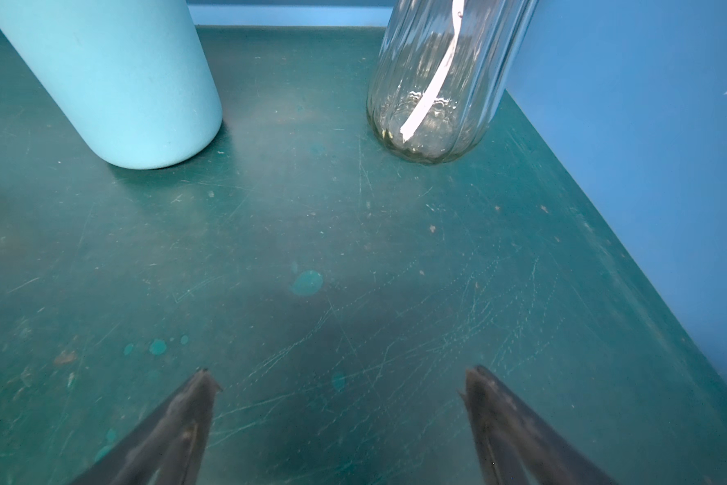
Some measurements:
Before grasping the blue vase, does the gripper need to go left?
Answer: Yes.
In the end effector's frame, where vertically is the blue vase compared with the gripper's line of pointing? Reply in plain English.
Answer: Looks like 100 millimeters up.
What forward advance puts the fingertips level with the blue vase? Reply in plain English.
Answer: 106 millimeters ahead.
